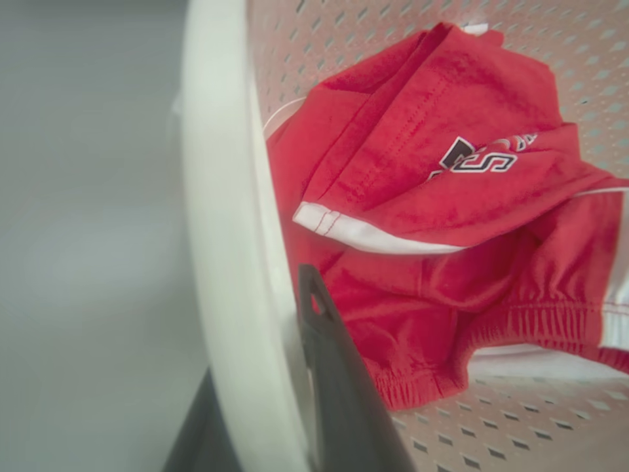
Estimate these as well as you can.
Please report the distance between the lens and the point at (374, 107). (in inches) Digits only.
7
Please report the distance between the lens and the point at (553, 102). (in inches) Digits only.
8
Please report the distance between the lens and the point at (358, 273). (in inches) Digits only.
7
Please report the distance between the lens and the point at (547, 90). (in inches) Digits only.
8
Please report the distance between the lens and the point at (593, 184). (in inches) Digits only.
7
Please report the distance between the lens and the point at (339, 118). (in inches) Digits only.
8
